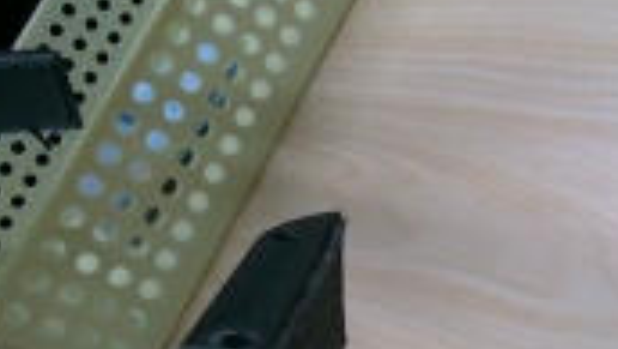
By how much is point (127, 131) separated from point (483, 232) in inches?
6.59

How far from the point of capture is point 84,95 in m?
0.54

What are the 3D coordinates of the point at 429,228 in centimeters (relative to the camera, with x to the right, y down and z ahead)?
(4.4, 1.9, 27.9)

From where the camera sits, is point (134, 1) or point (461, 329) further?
point (134, 1)

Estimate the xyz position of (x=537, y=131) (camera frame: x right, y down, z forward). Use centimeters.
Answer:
(7.8, -1.5, 25.9)

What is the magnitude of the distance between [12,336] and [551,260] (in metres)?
0.22

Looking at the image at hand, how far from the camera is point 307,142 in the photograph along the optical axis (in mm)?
372

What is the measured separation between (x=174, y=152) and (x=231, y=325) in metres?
0.29

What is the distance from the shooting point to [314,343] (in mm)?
86

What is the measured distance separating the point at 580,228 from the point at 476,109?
0.08 meters

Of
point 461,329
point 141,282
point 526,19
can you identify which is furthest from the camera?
point 141,282

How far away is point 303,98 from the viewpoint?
395 mm

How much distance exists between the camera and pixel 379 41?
367 millimetres

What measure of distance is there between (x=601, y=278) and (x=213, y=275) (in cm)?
20.9

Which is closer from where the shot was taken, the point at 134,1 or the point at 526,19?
the point at 526,19

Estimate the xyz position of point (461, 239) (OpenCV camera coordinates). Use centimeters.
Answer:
(5.3, 2.2, 26.4)

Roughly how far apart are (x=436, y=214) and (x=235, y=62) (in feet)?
0.45

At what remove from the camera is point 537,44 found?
11.02 inches

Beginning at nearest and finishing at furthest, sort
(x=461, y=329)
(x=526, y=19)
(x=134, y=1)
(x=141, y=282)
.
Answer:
(x=461, y=329) < (x=526, y=19) < (x=141, y=282) < (x=134, y=1)

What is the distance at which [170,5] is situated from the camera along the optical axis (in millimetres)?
348

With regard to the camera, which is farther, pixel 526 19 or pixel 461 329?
pixel 526 19

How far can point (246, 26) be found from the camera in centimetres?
37.2

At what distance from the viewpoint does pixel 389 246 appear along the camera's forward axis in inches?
11.47
